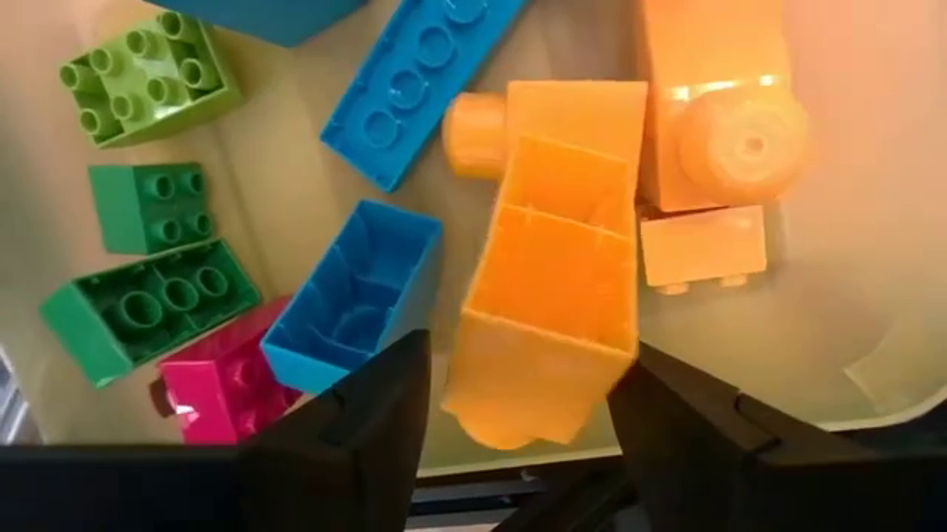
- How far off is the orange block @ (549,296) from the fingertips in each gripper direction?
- right: 0.005 meters; up: 0.016 meters; back: 0.005 meters
